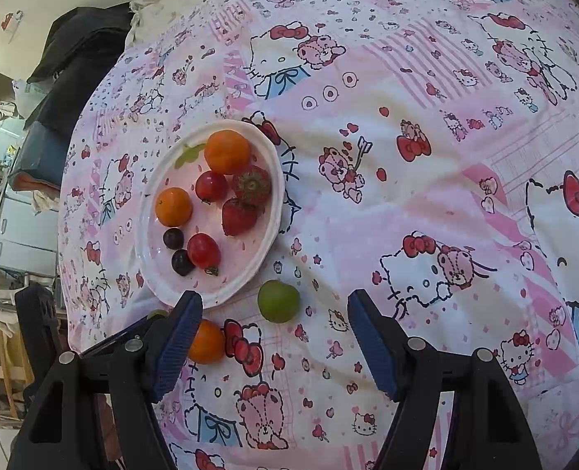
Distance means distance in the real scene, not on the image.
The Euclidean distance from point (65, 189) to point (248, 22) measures 0.474 meters.
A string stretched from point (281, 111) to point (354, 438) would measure 0.274 meters.
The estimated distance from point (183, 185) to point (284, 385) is 0.242 meters.
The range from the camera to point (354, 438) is 0.129 meters.
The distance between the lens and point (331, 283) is 0.167 meters.
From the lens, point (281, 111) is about 0.216 meters away.
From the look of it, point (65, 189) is 0.367 meters from the camera.
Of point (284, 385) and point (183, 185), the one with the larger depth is point (183, 185).
